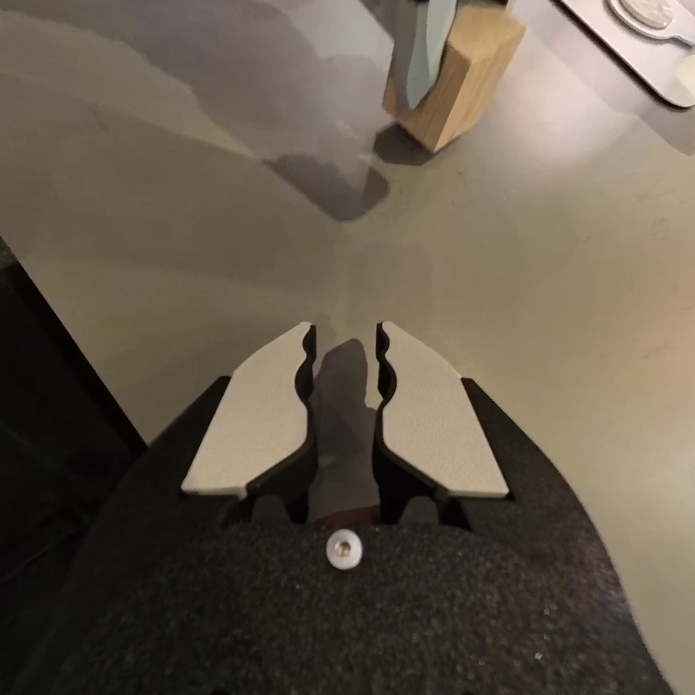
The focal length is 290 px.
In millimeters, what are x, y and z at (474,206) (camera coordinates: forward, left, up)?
(203, -88, 98)

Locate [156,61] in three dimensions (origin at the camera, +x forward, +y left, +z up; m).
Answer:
(0.188, 0.124, 0.185)

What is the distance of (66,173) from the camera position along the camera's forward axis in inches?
6.20

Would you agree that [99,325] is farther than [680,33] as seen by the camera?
No

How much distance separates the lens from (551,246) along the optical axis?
205 mm

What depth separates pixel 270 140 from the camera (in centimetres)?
18.8

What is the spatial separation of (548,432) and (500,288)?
90 mm

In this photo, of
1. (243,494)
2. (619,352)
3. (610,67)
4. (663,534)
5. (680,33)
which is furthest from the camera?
(680,33)

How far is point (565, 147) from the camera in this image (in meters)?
0.237

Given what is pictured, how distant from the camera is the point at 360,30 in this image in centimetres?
23.2

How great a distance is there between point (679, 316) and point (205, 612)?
1.023 ft

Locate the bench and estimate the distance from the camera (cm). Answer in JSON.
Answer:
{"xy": [526, 300], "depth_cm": 18.9}

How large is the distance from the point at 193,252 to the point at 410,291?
12.5 centimetres

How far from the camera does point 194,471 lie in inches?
2.56

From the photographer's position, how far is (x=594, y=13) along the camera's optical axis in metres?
0.295

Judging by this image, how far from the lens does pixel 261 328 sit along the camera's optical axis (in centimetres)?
15.4

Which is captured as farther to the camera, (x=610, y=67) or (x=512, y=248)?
(x=610, y=67)

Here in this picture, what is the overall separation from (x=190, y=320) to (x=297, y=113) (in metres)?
0.160
